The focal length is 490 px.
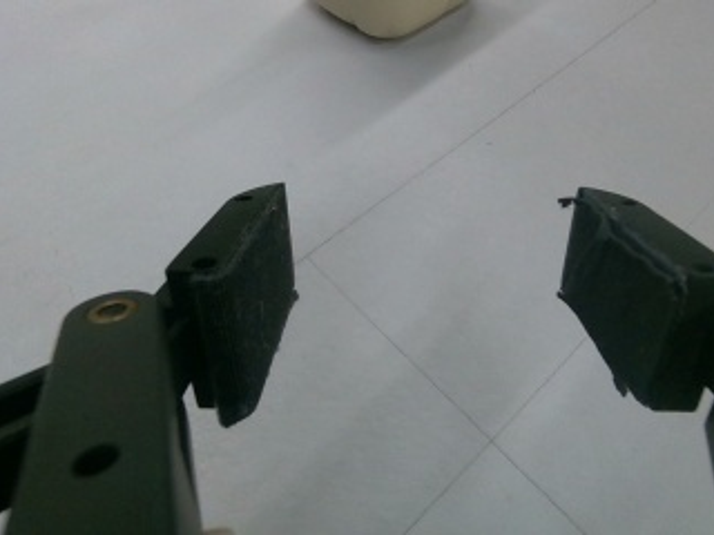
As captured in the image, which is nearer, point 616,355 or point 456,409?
point 616,355

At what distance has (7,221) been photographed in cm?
21.0

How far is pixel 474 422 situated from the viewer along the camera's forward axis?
0.484 ft

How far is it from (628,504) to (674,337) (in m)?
0.082

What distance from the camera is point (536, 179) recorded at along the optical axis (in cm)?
19.5

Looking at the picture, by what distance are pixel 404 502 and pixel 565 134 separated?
0.537ft

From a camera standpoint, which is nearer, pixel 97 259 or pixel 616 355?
pixel 616 355

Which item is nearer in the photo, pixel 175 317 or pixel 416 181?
pixel 175 317

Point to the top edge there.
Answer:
(387, 12)

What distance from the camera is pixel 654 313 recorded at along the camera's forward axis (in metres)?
0.079

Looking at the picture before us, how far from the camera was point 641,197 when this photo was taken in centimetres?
18.5

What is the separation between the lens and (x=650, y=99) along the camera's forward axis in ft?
0.701

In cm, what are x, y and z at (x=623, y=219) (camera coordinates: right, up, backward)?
(5.2, 0.9, -9.0)

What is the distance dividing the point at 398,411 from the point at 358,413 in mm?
13

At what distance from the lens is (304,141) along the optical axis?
0.220 meters

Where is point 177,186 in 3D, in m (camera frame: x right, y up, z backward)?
(-0.076, 0.035, -0.212)

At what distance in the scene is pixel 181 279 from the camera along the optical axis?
0.082 metres

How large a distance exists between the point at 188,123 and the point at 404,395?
0.535 feet
